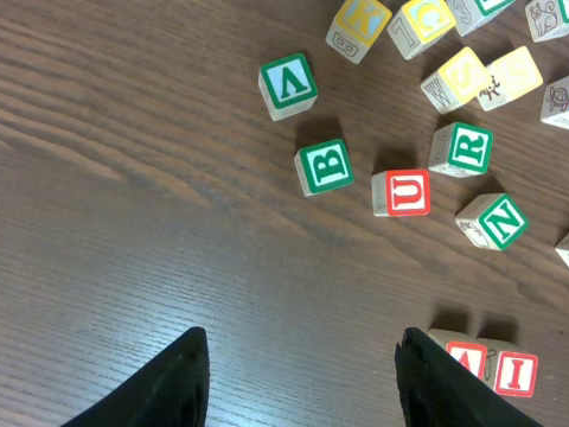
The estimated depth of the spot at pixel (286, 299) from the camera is 0.275 m.
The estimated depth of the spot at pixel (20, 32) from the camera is 0.261 m.
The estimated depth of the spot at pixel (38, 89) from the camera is 0.261 m.
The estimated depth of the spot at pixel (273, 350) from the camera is 0.274 m.
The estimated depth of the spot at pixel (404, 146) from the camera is 0.283 m.
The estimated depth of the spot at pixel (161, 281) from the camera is 0.268 m.
